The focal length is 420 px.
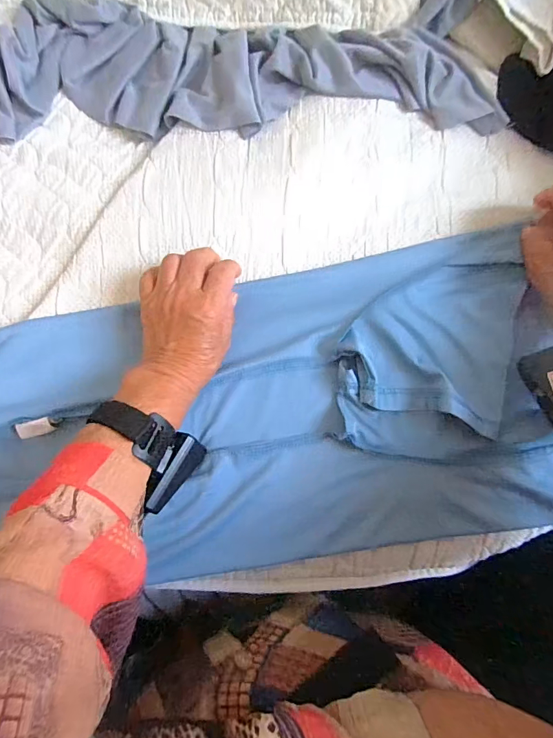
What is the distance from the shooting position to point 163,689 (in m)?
0.34

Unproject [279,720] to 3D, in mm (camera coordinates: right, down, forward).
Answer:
(2, 188, 219)

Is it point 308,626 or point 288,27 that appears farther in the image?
point 288,27

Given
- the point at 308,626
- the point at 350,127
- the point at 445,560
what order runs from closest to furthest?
the point at 308,626
the point at 445,560
the point at 350,127

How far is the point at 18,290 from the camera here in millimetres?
422

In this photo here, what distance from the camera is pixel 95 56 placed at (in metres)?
0.47

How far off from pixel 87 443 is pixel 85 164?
31.0 cm

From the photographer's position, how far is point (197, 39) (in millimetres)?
467

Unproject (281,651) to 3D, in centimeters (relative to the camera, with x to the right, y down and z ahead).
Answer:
(0.4, 21.6, 31.5)

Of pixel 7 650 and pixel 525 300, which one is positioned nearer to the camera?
pixel 7 650

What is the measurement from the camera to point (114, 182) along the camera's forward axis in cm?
43.1

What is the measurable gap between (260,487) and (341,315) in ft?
0.58

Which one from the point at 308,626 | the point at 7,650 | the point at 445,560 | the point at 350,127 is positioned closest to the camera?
the point at 7,650

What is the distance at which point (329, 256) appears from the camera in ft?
1.40

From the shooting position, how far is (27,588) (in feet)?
0.69

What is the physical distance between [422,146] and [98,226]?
338 millimetres

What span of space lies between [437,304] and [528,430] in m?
0.14

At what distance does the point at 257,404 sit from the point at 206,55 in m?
0.38

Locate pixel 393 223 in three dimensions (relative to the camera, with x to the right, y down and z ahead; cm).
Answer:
(11.7, -14.5, 43.5)

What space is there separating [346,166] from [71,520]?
39.9 cm

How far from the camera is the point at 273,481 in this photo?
0.37 metres

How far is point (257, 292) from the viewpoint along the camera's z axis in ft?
1.37

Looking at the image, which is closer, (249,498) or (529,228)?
(249,498)
